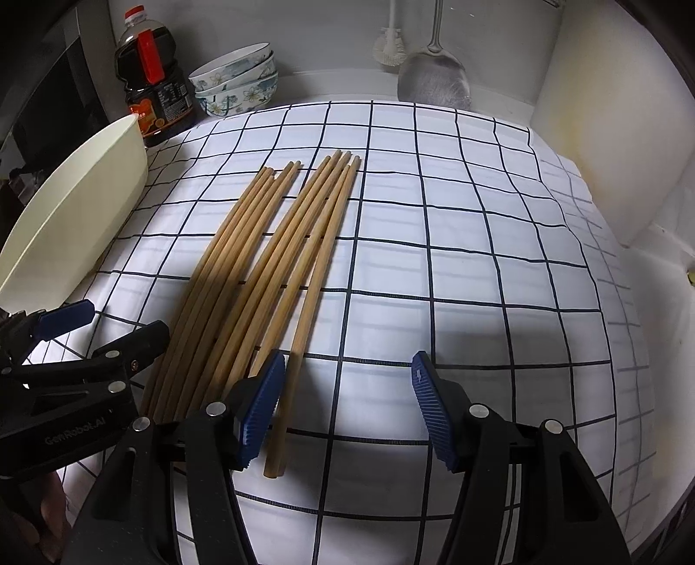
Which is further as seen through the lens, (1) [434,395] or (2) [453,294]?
(2) [453,294]

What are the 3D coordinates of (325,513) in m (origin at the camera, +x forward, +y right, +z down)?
(0.092, -0.011, 0.099)

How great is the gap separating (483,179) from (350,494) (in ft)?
0.829

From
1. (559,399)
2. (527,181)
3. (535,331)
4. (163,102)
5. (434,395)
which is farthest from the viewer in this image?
(163,102)

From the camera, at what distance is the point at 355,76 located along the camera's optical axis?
0.299 m

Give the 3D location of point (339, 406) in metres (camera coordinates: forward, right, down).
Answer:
(0.120, -0.004, 0.052)

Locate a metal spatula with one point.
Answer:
[435,78]

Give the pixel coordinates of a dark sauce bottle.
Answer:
(150, 83)

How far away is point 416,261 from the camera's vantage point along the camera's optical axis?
0.161m

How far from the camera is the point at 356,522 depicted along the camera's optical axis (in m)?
0.090

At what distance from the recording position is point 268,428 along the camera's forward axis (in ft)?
0.367

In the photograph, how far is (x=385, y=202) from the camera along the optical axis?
187 mm

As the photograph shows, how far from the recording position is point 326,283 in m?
0.153

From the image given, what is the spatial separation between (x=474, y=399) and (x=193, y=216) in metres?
0.237

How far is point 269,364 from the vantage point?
10.5 cm

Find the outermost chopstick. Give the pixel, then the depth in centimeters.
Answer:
(304,313), 14.1 centimeters

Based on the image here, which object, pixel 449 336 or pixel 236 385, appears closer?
pixel 236 385

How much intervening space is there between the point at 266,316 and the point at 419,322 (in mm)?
83

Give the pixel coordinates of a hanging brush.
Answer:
(391,48)

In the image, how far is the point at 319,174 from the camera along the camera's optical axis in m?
0.202

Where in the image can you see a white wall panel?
(608, 131)

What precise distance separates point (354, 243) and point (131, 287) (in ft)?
0.567
